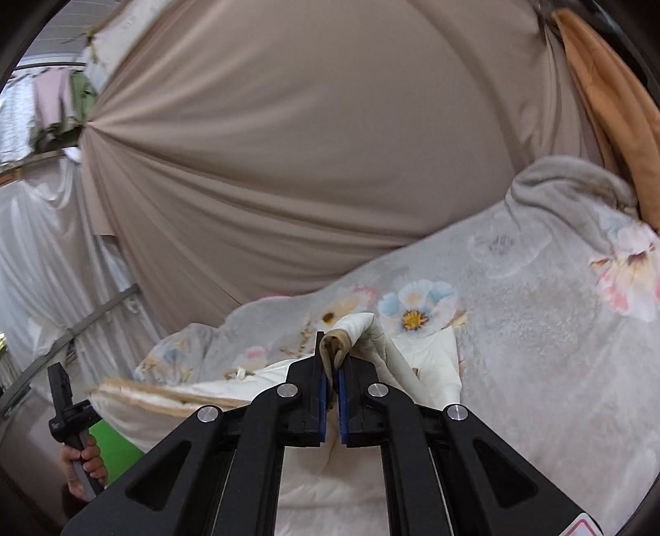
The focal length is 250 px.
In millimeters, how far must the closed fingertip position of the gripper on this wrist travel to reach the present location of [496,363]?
278

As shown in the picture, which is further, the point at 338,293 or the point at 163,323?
the point at 163,323

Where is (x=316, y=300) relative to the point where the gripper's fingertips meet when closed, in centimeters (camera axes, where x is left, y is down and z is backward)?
(3.9, 2.3, -54.2)

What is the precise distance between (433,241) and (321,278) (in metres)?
0.325

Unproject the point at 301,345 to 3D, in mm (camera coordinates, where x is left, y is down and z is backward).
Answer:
(66, 149, -548)

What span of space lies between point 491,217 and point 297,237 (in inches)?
19.45

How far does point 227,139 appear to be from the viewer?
20.73 inches

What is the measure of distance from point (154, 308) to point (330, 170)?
2.886 ft

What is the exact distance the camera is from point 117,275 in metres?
0.787

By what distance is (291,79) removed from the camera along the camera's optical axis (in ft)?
1.440

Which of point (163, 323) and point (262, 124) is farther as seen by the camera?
point (163, 323)

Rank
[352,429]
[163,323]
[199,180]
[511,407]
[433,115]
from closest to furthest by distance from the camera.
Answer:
[352,429]
[511,407]
[433,115]
[199,180]
[163,323]

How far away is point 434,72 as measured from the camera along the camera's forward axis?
38.1 centimetres

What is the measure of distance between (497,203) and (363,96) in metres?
0.407

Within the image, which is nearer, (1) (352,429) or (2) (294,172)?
(1) (352,429)

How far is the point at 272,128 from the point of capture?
50.6 centimetres

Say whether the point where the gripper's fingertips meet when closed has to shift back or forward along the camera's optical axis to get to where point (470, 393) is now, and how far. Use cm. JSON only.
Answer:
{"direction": "forward", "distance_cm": 13.4}

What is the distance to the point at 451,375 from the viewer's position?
295 millimetres

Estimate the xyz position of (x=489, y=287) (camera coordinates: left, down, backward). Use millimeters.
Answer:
(-287, 18, -400)

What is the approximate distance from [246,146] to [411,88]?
40.1 cm

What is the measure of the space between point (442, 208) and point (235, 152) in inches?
20.45

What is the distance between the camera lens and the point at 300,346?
21.32 inches

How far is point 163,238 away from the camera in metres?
0.745

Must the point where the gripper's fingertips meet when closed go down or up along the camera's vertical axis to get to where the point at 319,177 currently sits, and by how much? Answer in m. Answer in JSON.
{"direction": "up", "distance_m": 0.266}

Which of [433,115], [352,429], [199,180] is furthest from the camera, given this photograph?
[199,180]

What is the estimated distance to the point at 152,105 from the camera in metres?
0.493

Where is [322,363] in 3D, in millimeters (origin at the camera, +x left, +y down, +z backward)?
(4, 34, -99)
